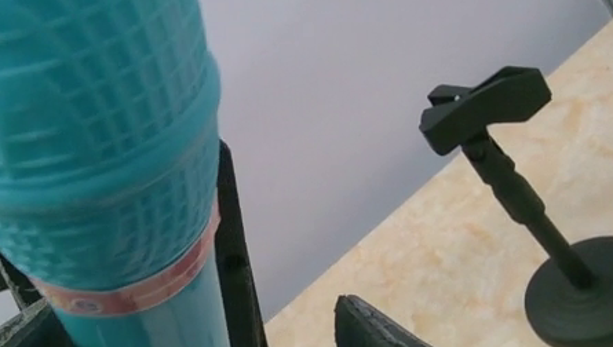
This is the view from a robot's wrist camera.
Can you tell me which is farther away, the spot at (x=174, y=288) or the spot at (x=502, y=287)?

the spot at (x=502, y=287)

Does the spot at (x=608, y=244) appear deeper in the image than the spot at (x=14, y=197)?

yes

Order the spot at (x=364, y=163) and the spot at (x=43, y=103) by distance to the camera: which is closest?

the spot at (x=43, y=103)

Could you estimate how far the spot at (x=208, y=346) is from the camera? Give it in millimetres.

122 millimeters

